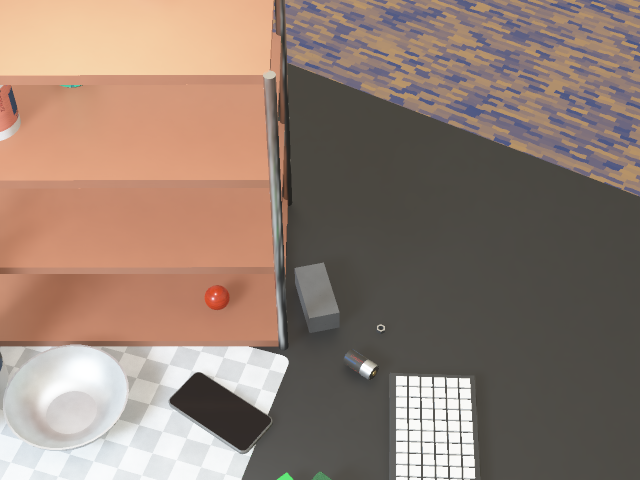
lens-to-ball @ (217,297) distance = 1.7 meters
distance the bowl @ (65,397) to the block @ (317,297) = 0.4 meters
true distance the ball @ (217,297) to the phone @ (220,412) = 0.2 meters
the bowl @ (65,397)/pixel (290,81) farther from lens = Pixel (290,81)
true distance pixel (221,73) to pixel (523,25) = 2.2 meters
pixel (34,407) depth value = 1.6 meters
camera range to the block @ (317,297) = 1.7 meters
